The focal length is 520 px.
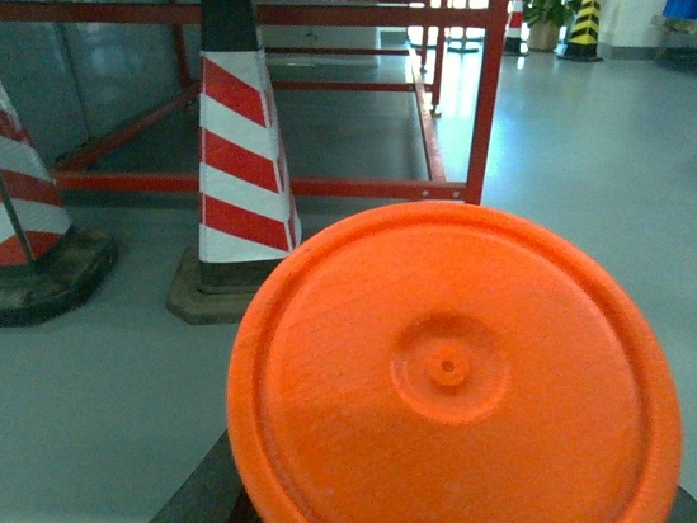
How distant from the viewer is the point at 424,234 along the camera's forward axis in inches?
2.57

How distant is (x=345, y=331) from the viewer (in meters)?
0.064

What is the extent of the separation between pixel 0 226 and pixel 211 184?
438mm

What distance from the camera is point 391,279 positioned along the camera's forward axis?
64 mm

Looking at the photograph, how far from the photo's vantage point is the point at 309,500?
0.062 meters

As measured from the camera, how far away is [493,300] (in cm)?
6.3

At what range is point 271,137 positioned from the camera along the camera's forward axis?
1.027 m

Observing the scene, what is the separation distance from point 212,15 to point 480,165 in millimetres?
727

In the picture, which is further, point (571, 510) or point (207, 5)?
point (207, 5)

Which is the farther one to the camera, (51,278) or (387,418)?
(51,278)

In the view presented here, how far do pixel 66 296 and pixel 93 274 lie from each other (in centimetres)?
9.9

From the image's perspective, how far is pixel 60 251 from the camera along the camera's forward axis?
119.2 centimetres

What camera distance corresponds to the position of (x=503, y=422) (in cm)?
6.2

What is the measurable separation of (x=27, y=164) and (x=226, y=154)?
45.2 cm

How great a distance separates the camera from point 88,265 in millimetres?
1188

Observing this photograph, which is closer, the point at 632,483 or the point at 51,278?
the point at 632,483

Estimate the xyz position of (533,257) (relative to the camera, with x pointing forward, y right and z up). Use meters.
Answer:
(0.065, 0.024, 0.001)

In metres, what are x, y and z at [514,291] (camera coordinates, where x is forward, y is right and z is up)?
(0.063, 0.021, -0.004)

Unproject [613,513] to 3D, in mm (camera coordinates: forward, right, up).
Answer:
(60, 32, -31)

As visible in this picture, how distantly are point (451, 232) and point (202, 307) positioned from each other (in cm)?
107.7
